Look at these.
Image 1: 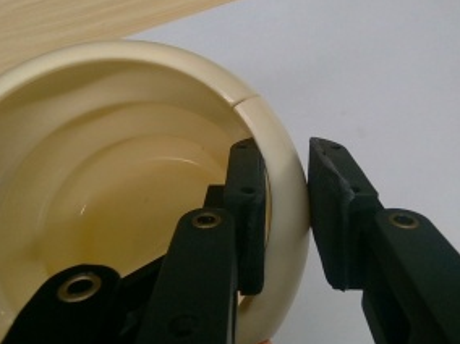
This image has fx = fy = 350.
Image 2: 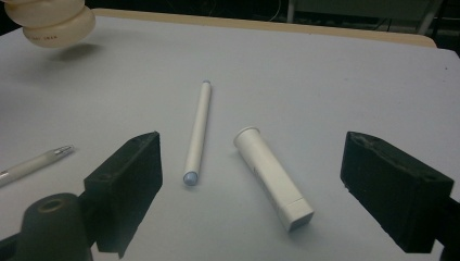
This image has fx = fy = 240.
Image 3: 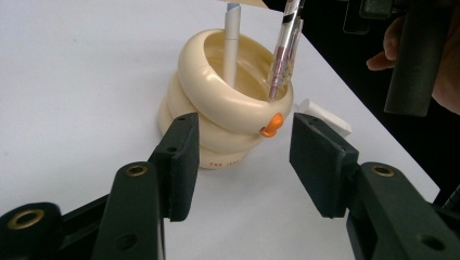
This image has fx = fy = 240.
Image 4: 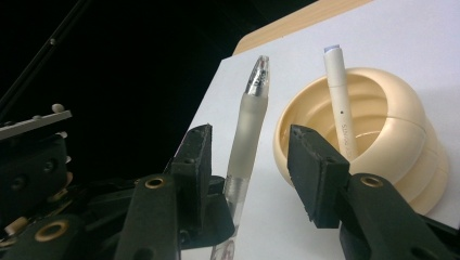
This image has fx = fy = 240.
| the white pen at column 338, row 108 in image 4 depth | 170 mm |
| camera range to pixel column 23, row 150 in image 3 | 168 mm |
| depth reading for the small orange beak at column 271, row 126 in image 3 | 175 mm |
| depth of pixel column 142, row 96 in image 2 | 296 mm |
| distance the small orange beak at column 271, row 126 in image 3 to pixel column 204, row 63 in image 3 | 67 mm |
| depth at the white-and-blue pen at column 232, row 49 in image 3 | 195 mm |
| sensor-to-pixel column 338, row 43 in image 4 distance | 329 mm |
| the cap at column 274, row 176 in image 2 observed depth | 171 mm |
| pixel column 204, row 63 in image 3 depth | 166 mm |
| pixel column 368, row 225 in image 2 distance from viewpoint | 163 mm |
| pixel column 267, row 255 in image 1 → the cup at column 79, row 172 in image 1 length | 104 mm |
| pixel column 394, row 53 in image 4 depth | 258 mm |
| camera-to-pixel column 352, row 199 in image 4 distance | 65 mm |
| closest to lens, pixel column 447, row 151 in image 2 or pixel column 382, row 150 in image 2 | pixel column 382, row 150 in image 2 |
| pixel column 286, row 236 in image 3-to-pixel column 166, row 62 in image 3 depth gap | 58 mm |
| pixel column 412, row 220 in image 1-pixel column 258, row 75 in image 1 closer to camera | pixel column 412, row 220 in image 1 |
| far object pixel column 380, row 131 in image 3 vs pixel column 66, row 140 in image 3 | pixel column 380, row 131 in image 3 |
